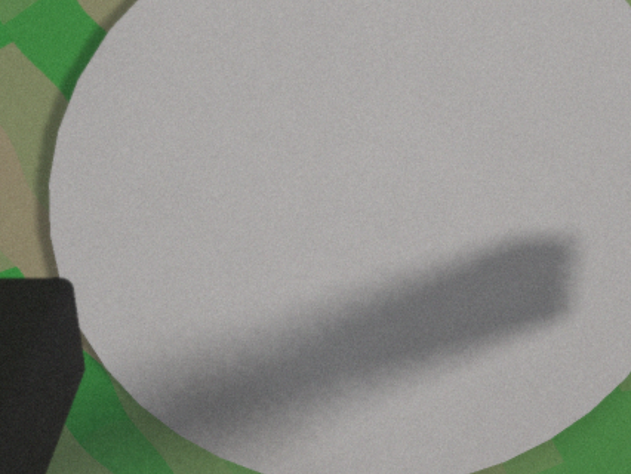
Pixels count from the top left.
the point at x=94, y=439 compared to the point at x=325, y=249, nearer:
The point at x=325, y=249.
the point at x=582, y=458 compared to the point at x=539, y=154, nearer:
The point at x=539, y=154.
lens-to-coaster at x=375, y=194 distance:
12.6 cm.
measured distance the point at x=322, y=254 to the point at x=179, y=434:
4.1 cm.
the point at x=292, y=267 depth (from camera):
13.1 cm.
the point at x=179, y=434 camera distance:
14.6 cm.
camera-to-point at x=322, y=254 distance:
13.0 cm.
